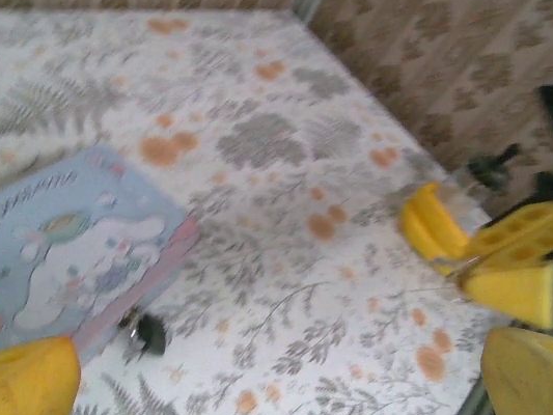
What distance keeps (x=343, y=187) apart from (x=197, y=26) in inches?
14.61

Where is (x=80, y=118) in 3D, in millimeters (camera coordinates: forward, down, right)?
(456, -102, -224)

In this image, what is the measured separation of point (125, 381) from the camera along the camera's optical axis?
0.321m

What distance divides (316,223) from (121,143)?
0.255 metres

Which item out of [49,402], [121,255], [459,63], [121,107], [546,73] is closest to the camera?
[49,402]

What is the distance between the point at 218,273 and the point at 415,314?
254mm

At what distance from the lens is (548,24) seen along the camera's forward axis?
0.615 metres

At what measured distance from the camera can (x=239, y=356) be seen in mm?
374

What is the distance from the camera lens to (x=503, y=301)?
19.1 cm

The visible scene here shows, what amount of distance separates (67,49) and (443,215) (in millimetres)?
537

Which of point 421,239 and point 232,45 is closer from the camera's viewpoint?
point 421,239

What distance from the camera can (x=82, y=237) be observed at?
0.976 ft

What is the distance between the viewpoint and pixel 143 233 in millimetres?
321

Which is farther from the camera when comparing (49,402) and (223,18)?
(223,18)

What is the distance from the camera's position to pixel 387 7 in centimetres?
77.7

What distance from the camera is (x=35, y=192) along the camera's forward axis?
30.1cm

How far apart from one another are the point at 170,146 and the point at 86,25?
236 mm

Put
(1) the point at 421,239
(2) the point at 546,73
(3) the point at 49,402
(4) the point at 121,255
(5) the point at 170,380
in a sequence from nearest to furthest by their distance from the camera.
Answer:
1. (3) the point at 49,402
2. (4) the point at 121,255
3. (5) the point at 170,380
4. (1) the point at 421,239
5. (2) the point at 546,73

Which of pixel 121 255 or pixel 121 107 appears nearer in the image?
pixel 121 255

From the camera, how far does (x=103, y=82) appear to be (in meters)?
0.505

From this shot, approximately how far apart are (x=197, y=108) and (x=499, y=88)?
0.511m

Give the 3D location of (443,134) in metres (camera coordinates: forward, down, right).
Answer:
(0.779, -0.141, 0.322)

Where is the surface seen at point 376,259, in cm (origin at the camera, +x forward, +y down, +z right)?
(52.7, 6.8, 12.9)
